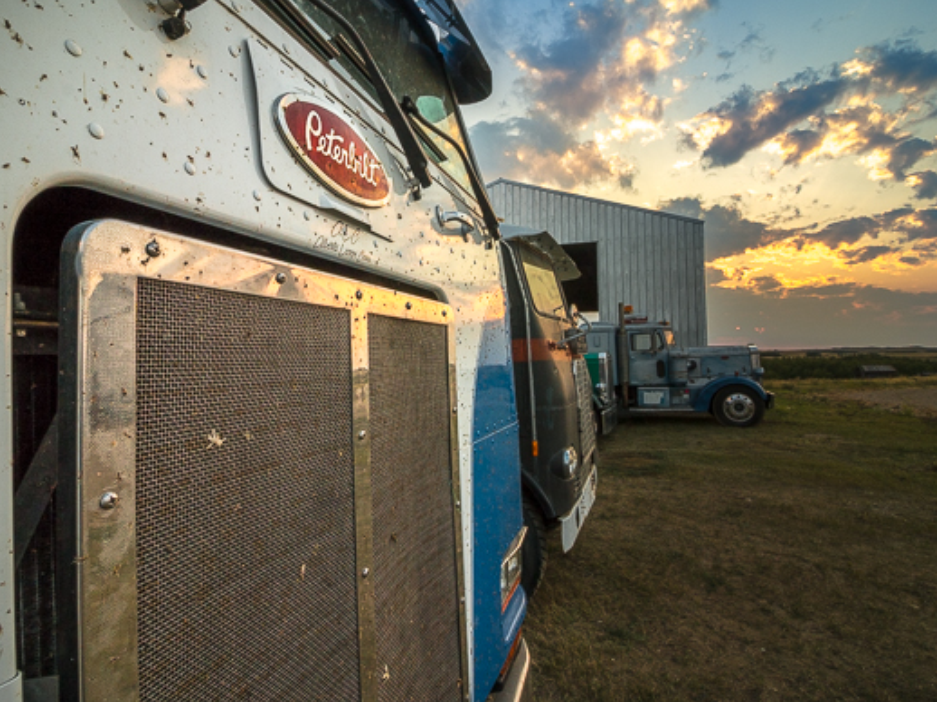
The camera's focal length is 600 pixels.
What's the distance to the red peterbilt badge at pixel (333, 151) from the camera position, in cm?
Seen from the camera, the red peterbilt badge at pixel (333, 151) lies at a depth of 92.3 cm.
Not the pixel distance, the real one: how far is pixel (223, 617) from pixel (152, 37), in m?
Going straight from pixel (223, 617) to pixel (152, 37) covers 0.717 m.
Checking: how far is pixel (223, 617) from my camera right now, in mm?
The distance from the camera to pixel (223, 617) is 730 mm.
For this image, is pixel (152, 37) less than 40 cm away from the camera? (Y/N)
N
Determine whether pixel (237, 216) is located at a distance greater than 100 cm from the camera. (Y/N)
N
